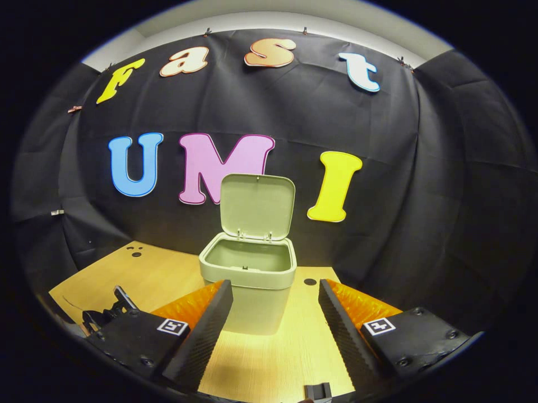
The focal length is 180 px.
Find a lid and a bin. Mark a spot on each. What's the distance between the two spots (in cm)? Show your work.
Lid: pixel (256, 195), depth ≈ 45.3 cm
Bin: pixel (246, 256), depth ≈ 54.1 cm
Difference in the image plane ≈ 21.5 cm
Depth difference = 54.1 - 45.3 = 8.8 cm
Distance = sqrt(difference in the image plane^2 + depth difference^2) = sqrt(21.5^2 + 8.8^2) = 23.2 cm
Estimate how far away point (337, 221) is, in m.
0.682
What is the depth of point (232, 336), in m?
0.366
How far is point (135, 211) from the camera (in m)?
0.643
